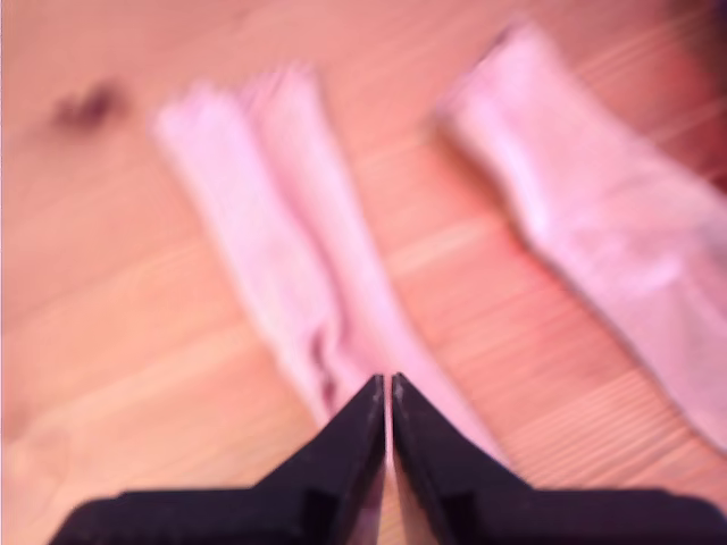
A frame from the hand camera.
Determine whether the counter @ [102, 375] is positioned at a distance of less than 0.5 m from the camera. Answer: Yes
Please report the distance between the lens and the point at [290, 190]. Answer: 0.238 m
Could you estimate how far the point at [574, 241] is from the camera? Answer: 0.230 m
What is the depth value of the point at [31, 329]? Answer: 0.238 m
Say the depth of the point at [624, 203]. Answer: 0.237 m
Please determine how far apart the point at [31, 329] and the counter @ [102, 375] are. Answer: 0.040 m
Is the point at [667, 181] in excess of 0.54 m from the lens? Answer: No
